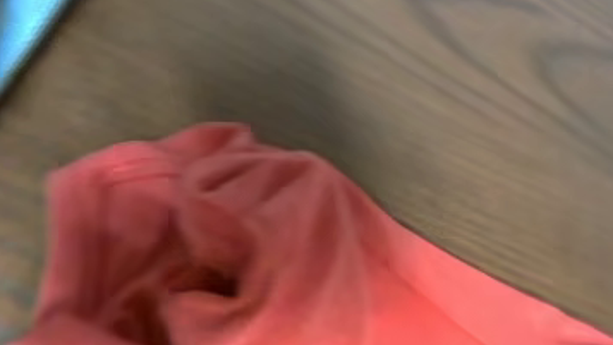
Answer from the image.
In camera coordinates, the point at 505,81 has a depth of 33.6 cm.
In camera coordinates, the point at 16,211 has a depth of 21.1 cm.
The photo places the point at 382,254 at a depth of 24.6 cm.
Of the two, the point at 93,153 and the point at 562,124, the one nearest the camera is the point at 93,153.
